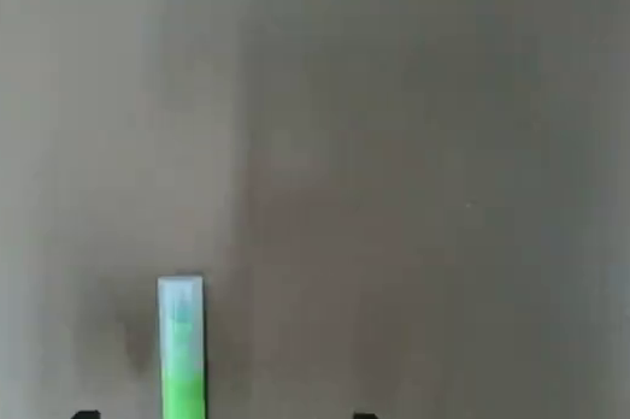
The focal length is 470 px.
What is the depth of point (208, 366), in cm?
17.1
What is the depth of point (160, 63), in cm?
15.4
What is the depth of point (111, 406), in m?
0.17
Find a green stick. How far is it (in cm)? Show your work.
Pixel: (181, 294)
Edges: (162, 416), (204, 414)
Apparent size = sqrt((204 - 162)^2 + (416 - 414)^2) = 42 px
True size: about 1.5 cm
Distance = focal length * true size / apparent size = 470 * 1.5 / 42 = 16.8 cm
